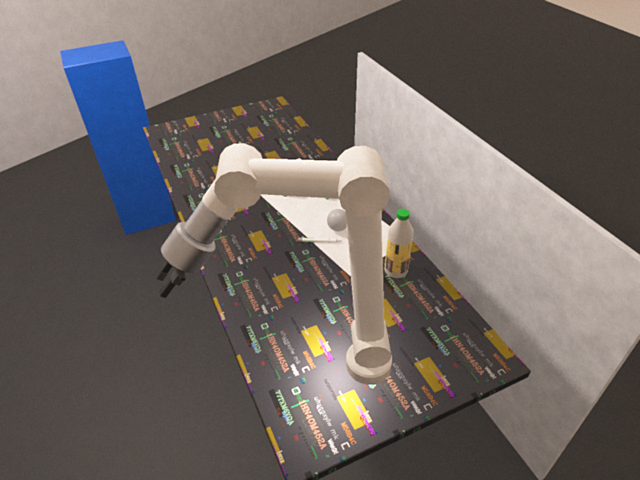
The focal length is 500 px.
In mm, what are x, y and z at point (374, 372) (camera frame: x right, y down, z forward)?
(116, 281, 1059)

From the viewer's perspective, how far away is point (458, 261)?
1.900 metres

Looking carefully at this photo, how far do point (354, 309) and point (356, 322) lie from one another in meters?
0.039

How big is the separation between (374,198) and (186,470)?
1589 mm

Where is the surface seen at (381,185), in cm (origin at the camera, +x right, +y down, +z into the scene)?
(8.9, -8.0, 72.7)

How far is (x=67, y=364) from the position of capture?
2243mm

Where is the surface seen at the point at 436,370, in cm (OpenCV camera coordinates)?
(25.7, 28.8, 110.0)

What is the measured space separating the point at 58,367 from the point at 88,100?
1.235 metres

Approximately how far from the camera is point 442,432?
1981mm

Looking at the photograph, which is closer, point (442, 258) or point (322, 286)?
point (322, 286)

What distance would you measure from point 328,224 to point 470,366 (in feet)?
1.804

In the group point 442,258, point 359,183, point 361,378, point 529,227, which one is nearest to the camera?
point 359,183

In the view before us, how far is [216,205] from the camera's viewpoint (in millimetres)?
830

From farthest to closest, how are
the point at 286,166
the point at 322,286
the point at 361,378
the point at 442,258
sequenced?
the point at 442,258, the point at 322,286, the point at 361,378, the point at 286,166

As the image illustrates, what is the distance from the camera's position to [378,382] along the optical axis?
3.518ft

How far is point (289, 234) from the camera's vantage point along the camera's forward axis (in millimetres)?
1444

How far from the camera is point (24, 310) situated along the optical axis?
8.134 ft

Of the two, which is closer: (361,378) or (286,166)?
(286,166)

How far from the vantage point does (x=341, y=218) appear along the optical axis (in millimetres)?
1403

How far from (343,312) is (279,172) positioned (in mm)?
538

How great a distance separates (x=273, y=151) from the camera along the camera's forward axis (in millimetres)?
1771

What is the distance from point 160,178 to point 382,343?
2.094m

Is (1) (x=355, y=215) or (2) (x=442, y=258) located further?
(2) (x=442, y=258)
